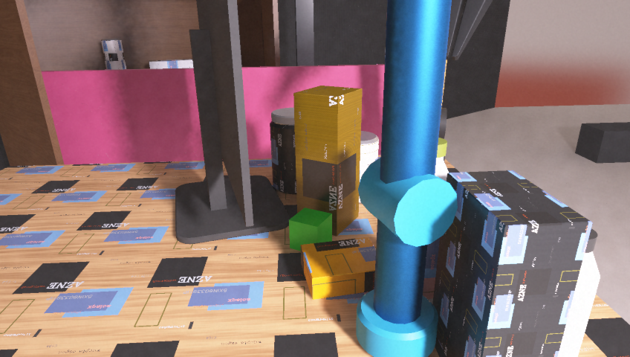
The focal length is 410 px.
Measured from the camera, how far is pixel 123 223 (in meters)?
0.638

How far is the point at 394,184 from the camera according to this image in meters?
0.324

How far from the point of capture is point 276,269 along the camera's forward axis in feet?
1.691

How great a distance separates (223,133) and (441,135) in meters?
0.448

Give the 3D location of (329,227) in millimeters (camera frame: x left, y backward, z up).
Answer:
(-20, -564, -68)

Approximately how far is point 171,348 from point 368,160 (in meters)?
0.402

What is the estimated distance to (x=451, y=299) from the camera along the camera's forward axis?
1.186 feet

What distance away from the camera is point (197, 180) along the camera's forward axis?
806 millimetres

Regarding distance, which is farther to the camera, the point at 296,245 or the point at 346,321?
the point at 296,245

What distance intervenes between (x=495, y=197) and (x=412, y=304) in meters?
0.123

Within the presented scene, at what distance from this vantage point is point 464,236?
1.079 ft

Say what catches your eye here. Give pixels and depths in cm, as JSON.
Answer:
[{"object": "box", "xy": [328, 152], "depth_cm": 55.2}, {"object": "block", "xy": [310, 227], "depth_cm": 53.5}]

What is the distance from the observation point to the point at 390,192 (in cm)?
32.3

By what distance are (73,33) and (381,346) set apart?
1585 mm

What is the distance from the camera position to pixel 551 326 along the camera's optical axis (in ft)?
0.986

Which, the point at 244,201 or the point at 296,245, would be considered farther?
the point at 296,245

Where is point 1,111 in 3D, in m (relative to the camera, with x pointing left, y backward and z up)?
(0.838, -1.099, 0.178)

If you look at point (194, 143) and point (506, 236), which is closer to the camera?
point (506, 236)
